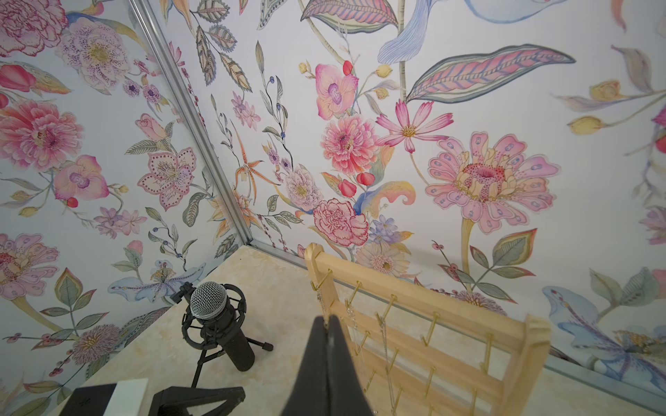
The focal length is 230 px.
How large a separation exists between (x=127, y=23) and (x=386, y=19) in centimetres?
63.5

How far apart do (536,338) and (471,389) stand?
0.368 ft

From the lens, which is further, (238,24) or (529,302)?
(238,24)

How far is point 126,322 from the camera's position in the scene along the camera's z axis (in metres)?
0.63

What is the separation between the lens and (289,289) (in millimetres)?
619

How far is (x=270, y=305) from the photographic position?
59.3cm

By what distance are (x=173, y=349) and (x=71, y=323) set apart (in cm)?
24.2

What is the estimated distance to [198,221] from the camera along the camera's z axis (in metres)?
0.75

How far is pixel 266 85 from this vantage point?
1.561ft

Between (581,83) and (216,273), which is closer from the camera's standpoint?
(581,83)

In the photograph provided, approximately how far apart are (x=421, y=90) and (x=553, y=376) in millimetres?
454

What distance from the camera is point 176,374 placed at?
0.50 metres

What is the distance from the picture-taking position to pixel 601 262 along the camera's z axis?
295mm

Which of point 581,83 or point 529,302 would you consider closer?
point 581,83

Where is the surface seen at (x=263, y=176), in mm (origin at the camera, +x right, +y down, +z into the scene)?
(-169, -60, 638)

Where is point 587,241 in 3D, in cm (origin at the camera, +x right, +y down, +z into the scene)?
(33.0, 4.9, 29.2)

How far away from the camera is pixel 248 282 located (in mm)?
680

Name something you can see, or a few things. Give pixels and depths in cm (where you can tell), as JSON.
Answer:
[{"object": "gold necklace chain", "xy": [322, 306]}, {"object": "tripod", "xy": [216, 324], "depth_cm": 35.8}, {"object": "pale wooden jewelry display stand", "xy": [432, 346]}]
